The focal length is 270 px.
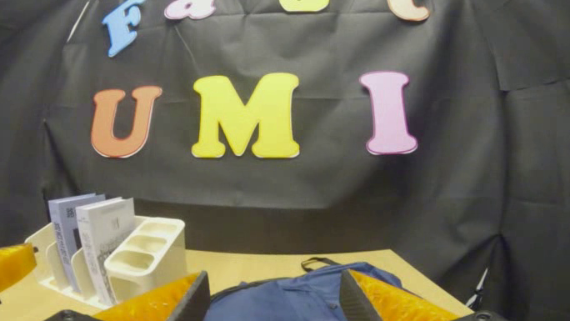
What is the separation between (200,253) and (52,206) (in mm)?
504

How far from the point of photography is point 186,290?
11.4cm

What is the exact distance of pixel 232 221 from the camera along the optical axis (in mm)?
814

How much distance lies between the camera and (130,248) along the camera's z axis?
43.6cm

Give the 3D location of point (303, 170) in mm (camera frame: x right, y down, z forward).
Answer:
(58, 35, 818)

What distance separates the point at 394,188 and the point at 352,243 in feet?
0.811

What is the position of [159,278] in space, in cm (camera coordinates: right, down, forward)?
(-22.3, 24.2, 39.7)

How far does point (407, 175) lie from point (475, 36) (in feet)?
2.418

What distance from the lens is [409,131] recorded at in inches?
30.83

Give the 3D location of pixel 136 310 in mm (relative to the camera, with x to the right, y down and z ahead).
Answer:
(-64, 75, 85)

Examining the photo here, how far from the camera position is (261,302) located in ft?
1.439

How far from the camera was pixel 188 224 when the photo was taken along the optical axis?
817 millimetres

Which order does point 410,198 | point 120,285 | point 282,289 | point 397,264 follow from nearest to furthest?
point 120,285, point 282,289, point 397,264, point 410,198

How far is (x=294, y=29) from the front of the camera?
86.5 cm

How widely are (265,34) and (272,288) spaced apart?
900 mm

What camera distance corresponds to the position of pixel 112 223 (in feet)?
1.460

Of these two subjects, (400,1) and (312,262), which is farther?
(400,1)

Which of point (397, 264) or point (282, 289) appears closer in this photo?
point (282, 289)

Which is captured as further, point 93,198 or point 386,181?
point 386,181

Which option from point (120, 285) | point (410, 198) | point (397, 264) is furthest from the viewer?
point (410, 198)

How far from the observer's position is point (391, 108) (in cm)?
78.4

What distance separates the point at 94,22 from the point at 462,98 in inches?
64.84

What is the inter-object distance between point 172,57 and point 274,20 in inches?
16.28
